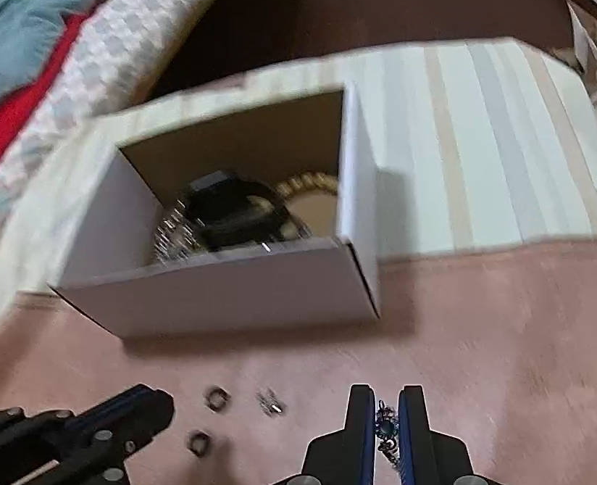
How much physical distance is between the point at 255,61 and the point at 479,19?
2.468 feet

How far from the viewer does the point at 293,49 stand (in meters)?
1.409

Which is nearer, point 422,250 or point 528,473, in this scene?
point 528,473

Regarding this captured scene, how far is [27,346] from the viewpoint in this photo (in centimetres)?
30.9

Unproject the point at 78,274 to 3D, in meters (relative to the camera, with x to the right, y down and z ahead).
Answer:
(-0.139, 0.016, 0.255)

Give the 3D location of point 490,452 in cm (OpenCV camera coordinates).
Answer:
(8.4, 9.5, 17.2)

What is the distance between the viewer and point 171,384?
0.825ft

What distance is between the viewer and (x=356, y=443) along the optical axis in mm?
87

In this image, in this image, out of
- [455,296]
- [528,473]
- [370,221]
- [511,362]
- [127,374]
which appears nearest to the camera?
[528,473]

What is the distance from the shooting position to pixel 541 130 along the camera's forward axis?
0.272m

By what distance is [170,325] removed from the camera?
25.9cm

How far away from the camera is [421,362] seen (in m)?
0.210

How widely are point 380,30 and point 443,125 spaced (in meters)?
1.209

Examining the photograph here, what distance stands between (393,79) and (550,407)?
28.9cm

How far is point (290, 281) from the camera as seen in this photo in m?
0.208

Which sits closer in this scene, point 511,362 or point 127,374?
point 511,362

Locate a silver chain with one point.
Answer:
(387, 430)

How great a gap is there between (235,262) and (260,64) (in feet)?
4.461
